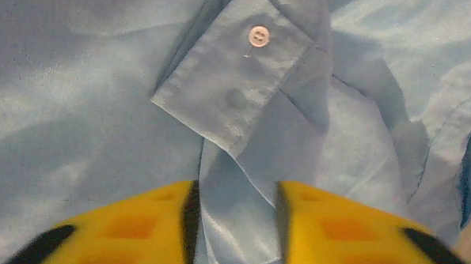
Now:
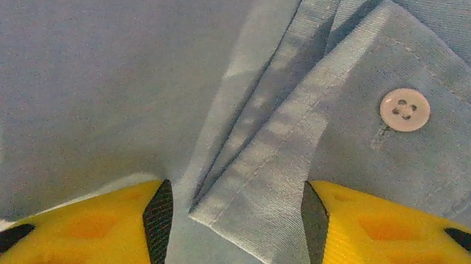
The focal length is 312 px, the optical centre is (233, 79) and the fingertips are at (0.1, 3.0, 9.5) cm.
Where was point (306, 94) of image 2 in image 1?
[215, 30]
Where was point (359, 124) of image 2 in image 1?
[239, 45]
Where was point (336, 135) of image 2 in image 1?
[229, 51]
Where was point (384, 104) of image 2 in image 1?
[250, 34]
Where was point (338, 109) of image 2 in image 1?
[230, 38]
